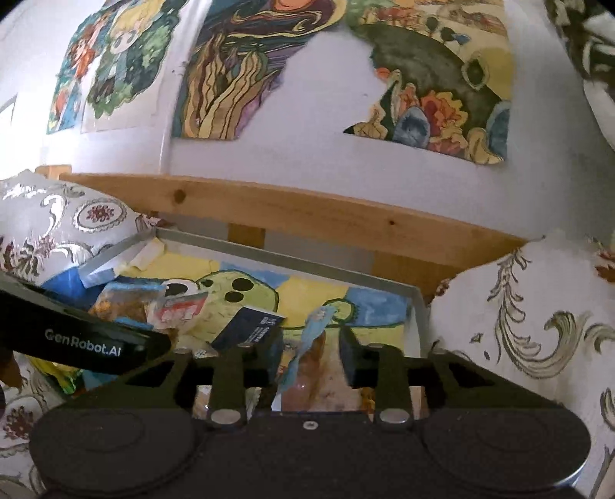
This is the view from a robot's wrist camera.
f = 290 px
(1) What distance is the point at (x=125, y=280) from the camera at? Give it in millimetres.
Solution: ~293 mm.
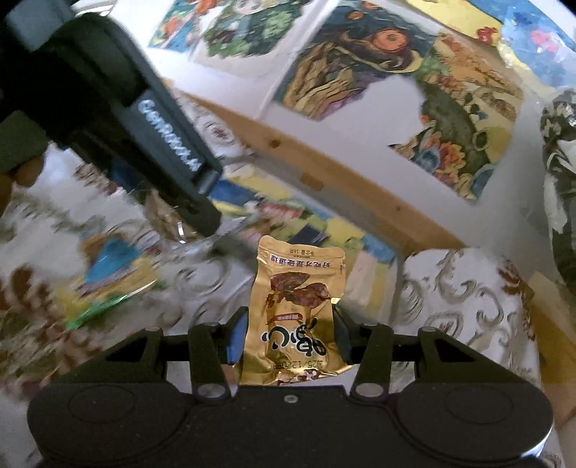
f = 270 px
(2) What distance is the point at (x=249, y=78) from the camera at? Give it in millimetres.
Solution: ~582 mm.
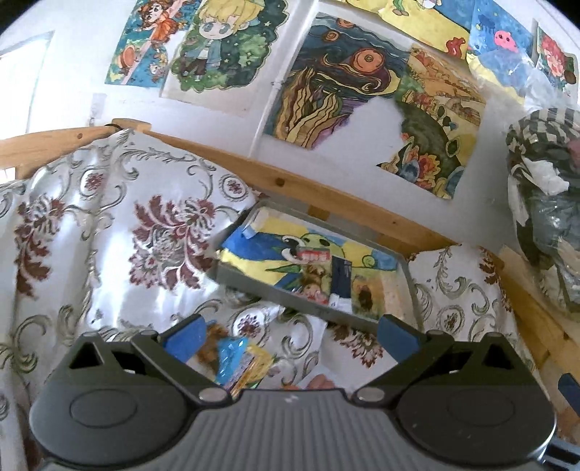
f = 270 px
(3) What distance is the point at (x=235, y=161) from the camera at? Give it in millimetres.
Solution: ~587 mm.
